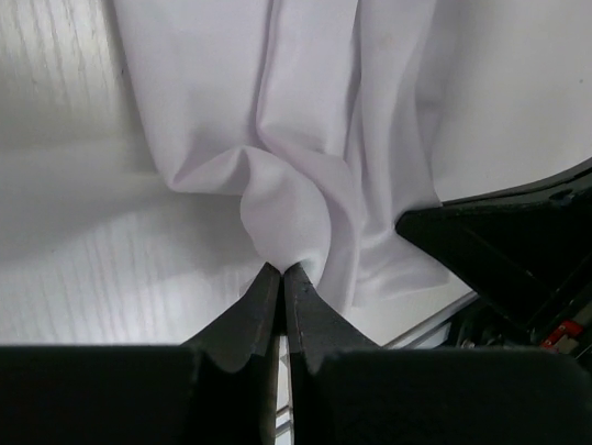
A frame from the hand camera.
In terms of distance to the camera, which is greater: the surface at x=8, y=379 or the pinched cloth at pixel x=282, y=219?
the pinched cloth at pixel x=282, y=219
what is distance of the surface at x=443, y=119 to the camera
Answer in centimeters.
approximately 27.5 centimeters
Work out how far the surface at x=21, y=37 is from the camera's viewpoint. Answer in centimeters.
approximately 12.1 centimeters
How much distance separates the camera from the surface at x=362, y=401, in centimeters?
approximately 3.1 centimeters
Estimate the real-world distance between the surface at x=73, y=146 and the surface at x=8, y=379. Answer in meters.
approximately 0.128 meters
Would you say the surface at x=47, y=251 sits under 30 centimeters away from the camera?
yes
